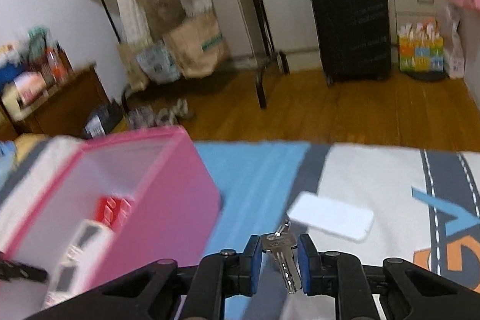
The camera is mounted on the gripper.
From end to end, how long is the flat white plastic tag?
(1) 87 mm
(2) 48 mm
(1) 87 mm
Let me check the distance from the flat white plastic tag at (330, 216) to the striped bed cover at (396, 188).
(1) 52 mm
(2) 80 mm
(2) 80 mm
